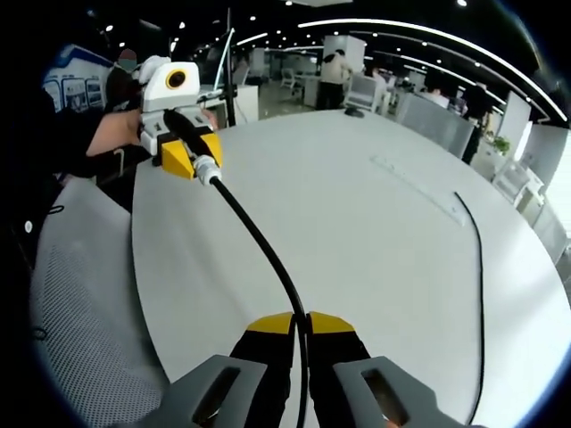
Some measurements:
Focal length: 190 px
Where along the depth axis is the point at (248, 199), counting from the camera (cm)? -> 32.7 cm
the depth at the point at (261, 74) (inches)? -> 160.4 in
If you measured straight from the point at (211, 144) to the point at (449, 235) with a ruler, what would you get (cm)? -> 42.1 cm
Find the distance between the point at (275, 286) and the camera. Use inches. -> 8.6 in
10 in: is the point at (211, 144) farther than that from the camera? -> No
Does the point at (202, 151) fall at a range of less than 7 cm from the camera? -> No
